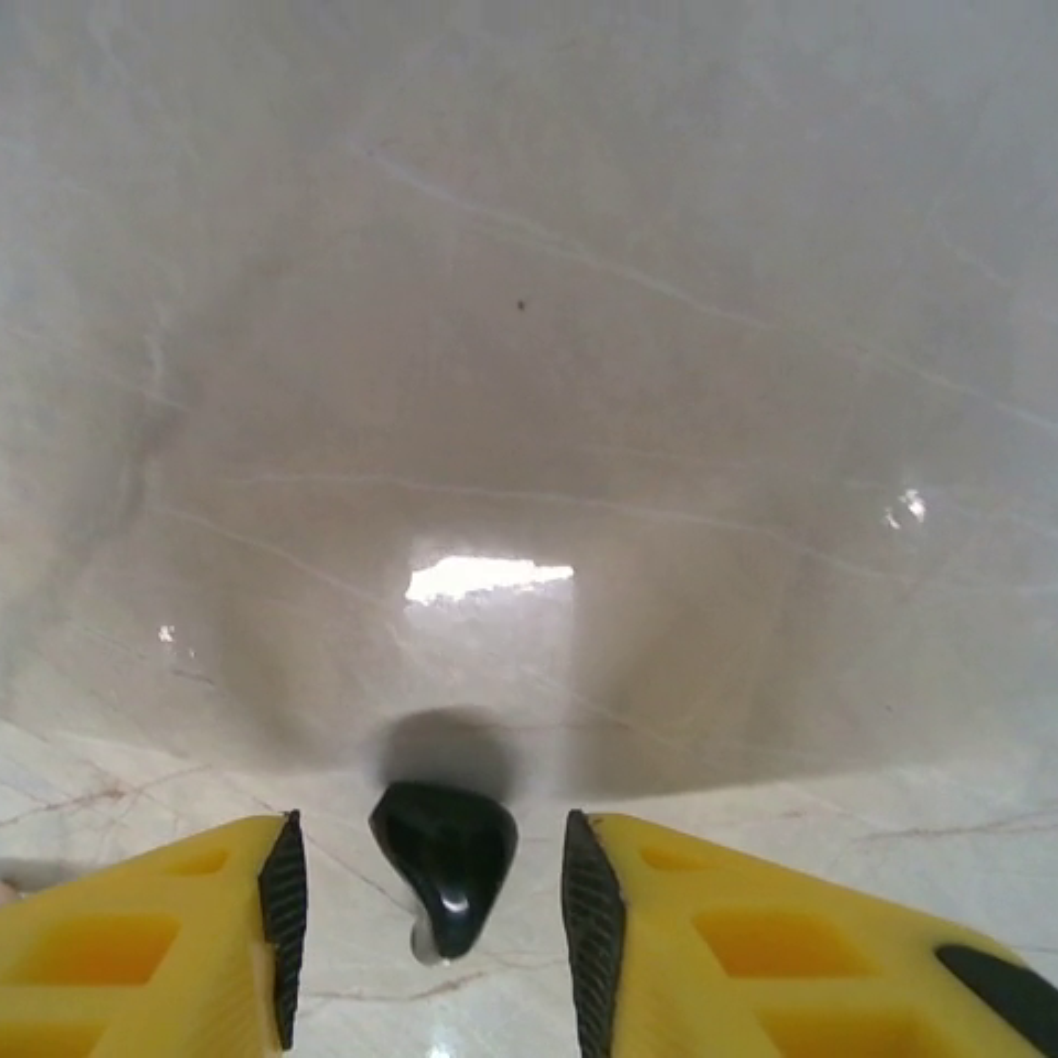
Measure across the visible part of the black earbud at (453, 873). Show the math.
Actual size ~ 1.5 cm
Edges: (375, 837), (499, 894)
Size in pixels = sqrt((499 - 375)**2 + (894 - 837)**2) = 136 px
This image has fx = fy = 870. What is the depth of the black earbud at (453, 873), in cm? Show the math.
Depth = focal length * actual size / size in pixels = 870 * 1.5 / 136 = 9.6 cm
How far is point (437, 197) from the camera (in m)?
0.067
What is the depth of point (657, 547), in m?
0.081
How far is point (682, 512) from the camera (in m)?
0.079
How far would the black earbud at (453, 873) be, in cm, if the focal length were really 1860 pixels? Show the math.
Depth = focal length * actual size / size in pixels = 1860 * 1.5 / 136 = 20.5 cm
